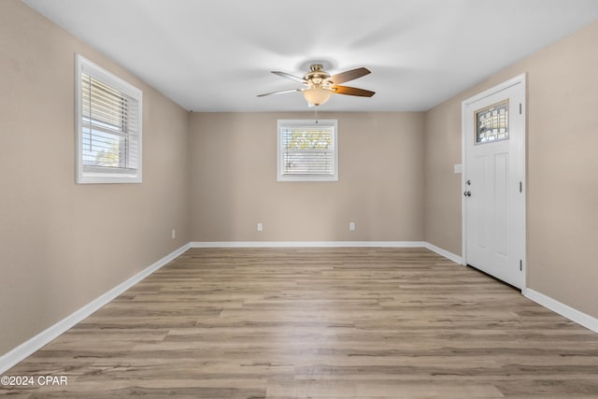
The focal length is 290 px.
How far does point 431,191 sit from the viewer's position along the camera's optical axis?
16.0 feet

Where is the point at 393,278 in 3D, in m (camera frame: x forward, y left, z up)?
(3.43, -1.13, -0.94)

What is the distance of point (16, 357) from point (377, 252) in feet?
13.9

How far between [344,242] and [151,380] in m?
3.88

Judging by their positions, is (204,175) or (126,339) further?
(204,175)

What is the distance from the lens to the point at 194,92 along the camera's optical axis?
396cm

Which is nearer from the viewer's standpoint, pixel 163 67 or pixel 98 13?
pixel 98 13

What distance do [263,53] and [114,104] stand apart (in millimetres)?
1609

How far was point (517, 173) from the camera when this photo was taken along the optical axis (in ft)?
9.77

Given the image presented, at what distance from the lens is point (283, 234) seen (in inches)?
203

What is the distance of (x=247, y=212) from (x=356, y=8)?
3702 mm

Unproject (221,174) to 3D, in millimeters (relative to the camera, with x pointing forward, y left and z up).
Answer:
(5113, 1365, 447)

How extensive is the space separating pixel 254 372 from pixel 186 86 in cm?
337

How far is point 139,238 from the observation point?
3432 millimetres

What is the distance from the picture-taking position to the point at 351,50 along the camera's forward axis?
2.69m

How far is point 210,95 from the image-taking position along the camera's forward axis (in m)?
4.08

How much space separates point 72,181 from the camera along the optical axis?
2336 mm

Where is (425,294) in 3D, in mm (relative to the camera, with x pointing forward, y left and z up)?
(2928, -1284, -966)

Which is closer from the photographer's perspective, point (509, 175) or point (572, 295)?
point (572, 295)

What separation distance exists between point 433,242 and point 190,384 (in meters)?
4.36

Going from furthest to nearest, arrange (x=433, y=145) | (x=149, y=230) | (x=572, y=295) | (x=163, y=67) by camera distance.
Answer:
(x=433, y=145) > (x=149, y=230) > (x=163, y=67) > (x=572, y=295)

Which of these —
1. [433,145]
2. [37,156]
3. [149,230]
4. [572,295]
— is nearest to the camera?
[37,156]

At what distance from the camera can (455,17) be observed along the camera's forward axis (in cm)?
217
